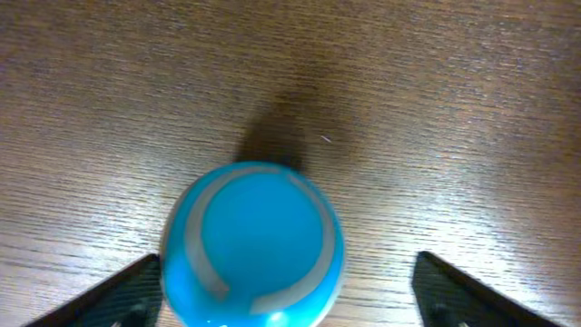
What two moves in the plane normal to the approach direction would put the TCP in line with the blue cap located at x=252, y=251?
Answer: 0.9 cm to the left and 1.8 cm up
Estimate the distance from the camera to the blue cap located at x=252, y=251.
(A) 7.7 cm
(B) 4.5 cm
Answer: (A) 7.7 cm
